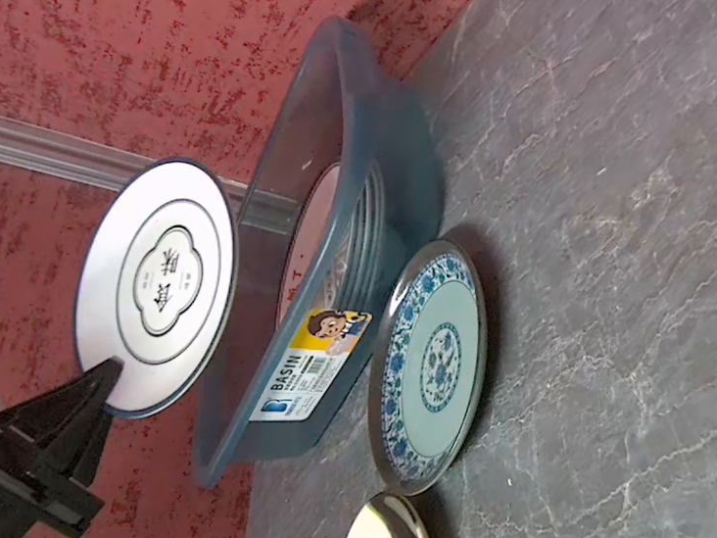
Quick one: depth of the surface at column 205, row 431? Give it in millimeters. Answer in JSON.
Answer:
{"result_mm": 659}
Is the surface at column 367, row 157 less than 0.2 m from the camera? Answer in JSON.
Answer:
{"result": false}
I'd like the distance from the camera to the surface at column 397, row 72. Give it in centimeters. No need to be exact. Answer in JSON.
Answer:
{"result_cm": 68}
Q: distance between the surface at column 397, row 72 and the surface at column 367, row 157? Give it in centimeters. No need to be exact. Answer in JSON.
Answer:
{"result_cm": 27}
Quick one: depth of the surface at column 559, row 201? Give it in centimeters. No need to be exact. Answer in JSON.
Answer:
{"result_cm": 35}
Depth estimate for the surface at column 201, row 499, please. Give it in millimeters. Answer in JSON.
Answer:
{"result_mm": 828}
